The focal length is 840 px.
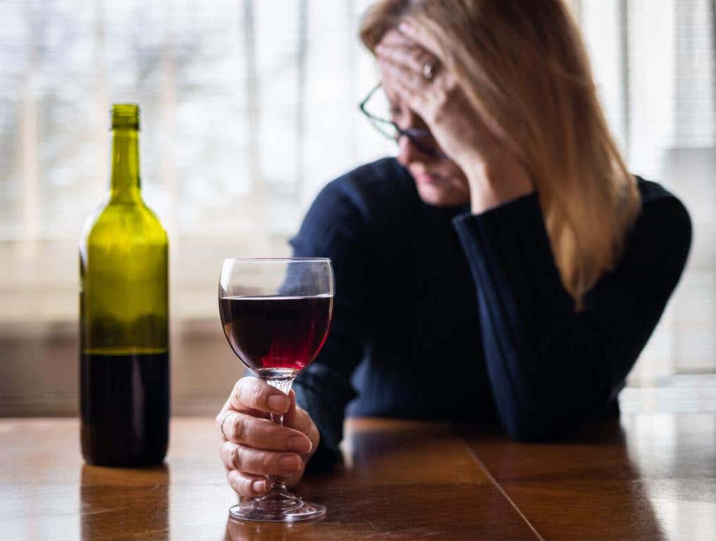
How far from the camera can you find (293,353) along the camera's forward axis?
2.51 feet

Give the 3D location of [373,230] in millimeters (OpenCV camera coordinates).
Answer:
(28, -70, 1475)

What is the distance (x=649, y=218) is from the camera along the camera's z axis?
1403 mm

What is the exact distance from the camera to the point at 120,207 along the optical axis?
0.98m

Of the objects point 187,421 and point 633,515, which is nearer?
point 633,515

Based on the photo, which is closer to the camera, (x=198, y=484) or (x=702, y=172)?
(x=198, y=484)

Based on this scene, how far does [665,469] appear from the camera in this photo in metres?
0.95

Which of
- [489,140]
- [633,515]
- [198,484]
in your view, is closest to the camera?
[633,515]

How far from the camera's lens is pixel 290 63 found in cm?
251

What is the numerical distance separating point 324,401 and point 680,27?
2.07 m

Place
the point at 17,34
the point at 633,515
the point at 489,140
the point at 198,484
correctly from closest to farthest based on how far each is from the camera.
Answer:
1. the point at 633,515
2. the point at 198,484
3. the point at 489,140
4. the point at 17,34

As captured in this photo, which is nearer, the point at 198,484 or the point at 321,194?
the point at 198,484

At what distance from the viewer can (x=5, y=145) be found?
2.48 metres

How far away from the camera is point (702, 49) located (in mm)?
2617

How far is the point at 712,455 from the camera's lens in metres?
1.04

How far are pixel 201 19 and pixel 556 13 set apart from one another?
1349 mm

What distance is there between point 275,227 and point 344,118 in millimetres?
384

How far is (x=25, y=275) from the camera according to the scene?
2473mm

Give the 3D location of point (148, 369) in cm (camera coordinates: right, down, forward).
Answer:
(-24, 11, 96)

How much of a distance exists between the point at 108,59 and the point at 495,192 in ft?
5.31

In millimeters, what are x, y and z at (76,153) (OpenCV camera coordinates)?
(-835, -348, 2500)

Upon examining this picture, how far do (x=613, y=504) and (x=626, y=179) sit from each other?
0.80 metres

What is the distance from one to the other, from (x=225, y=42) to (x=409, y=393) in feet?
4.76
